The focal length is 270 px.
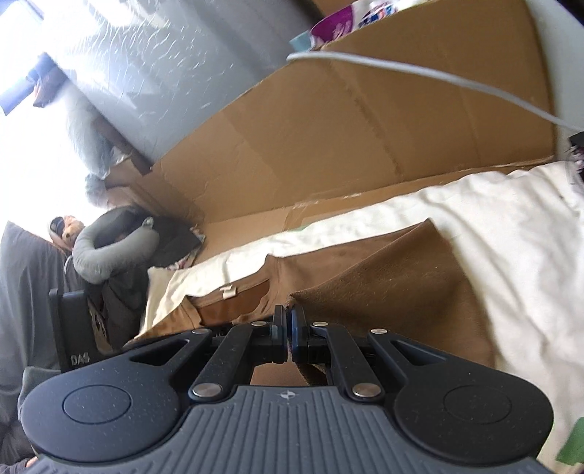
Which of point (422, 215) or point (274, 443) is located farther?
point (422, 215)

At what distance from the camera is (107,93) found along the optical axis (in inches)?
17.42

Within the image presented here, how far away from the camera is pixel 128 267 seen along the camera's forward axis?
0.537 metres

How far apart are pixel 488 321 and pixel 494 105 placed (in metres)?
0.214

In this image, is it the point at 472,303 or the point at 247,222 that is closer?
the point at 472,303

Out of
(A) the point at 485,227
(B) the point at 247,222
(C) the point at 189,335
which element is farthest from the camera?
(B) the point at 247,222

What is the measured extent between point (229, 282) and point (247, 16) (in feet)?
1.462

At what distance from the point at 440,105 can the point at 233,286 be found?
1.202 feet

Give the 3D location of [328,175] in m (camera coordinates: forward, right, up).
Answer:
(0.406, 0.056, 0.109)

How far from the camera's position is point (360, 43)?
208 mm

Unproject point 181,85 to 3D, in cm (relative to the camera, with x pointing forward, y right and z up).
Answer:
(39.3, -19.3, 28.6)

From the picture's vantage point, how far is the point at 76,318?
0.462ft

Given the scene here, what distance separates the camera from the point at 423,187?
322 mm

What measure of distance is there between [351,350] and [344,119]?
305 millimetres

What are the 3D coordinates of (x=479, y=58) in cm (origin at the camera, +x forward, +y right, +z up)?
(16.1, 17.4, 17.5)

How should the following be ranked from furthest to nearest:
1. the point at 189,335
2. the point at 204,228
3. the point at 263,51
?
the point at 204,228 > the point at 263,51 > the point at 189,335

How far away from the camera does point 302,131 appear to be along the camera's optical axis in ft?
1.169

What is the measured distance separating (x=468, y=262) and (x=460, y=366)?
0.644 feet

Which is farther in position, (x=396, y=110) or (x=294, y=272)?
(x=294, y=272)

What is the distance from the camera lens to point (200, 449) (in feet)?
0.122

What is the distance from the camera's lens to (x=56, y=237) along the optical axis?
60.4 cm

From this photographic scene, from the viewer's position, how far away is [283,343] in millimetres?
93

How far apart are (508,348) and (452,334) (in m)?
0.052
